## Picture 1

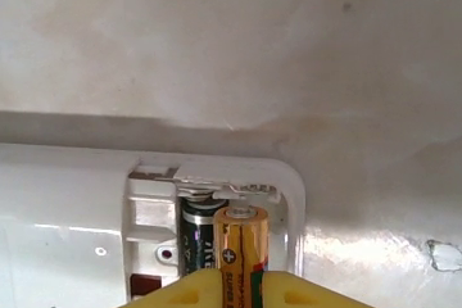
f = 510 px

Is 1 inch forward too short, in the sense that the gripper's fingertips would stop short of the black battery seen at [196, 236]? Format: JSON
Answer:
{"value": false}
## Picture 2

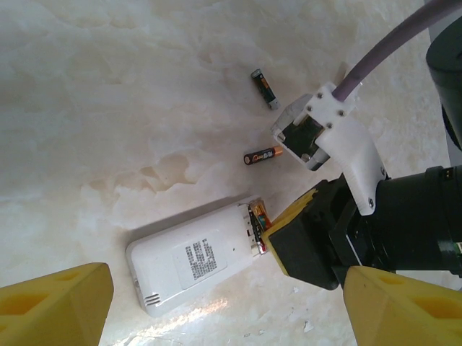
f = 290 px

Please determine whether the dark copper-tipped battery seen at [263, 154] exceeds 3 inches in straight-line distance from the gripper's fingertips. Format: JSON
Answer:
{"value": true}
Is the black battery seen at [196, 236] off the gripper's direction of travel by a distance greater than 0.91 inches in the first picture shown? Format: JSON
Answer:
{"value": false}
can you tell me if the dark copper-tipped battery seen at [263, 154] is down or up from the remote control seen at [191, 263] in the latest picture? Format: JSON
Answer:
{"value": "up"}
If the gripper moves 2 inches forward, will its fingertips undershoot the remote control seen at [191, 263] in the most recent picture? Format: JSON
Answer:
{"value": true}
